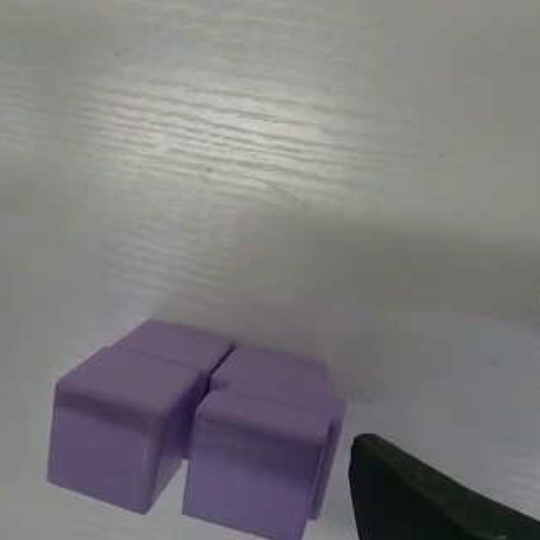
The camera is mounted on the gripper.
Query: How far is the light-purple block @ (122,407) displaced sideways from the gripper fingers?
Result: left 9 mm
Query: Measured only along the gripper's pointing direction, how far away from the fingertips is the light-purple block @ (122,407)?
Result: 12 mm
